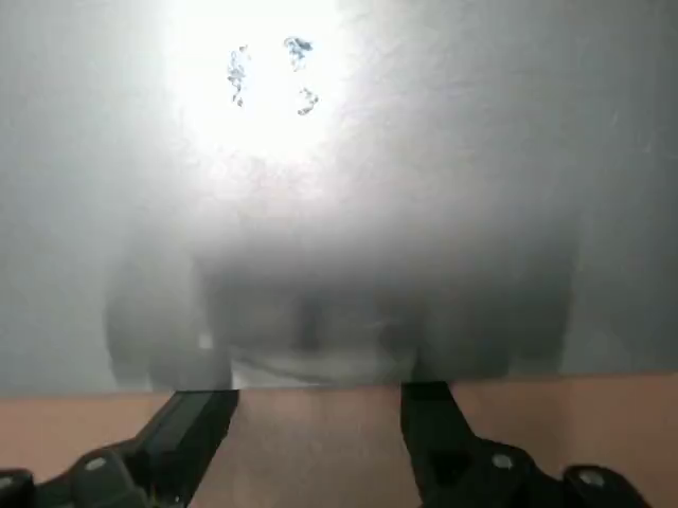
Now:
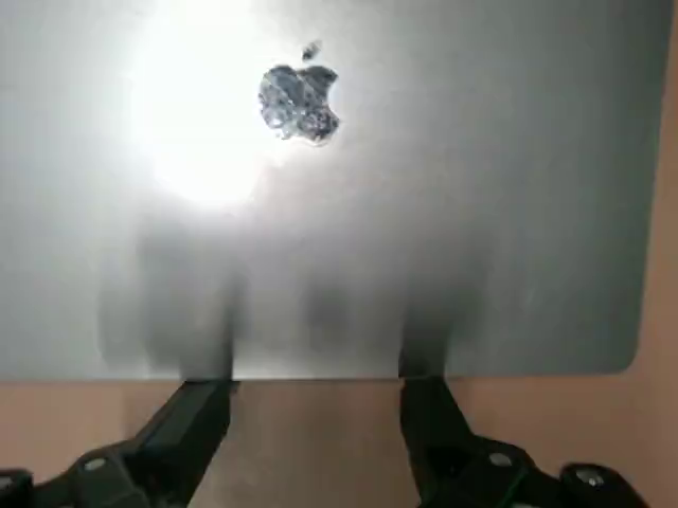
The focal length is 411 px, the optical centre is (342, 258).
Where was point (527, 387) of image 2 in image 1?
out of view
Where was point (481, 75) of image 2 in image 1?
out of view
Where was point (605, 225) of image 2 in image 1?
out of view
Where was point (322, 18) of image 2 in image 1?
out of view
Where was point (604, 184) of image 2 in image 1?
out of view
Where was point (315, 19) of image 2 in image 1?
out of view
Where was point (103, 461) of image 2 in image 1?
on the gripper
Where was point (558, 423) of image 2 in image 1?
out of view
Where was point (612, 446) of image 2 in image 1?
out of view
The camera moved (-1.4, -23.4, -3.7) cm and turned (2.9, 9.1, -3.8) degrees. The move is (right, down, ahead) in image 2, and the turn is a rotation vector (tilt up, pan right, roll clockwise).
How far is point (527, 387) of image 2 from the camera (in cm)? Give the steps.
Match in image 1: out of view, so can't triangulate
Depth by eye ≈ 17.2 cm
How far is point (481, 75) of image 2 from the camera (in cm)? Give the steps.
Match in image 1: out of view, so can't triangulate
Depth by eye ≈ 16.0 cm
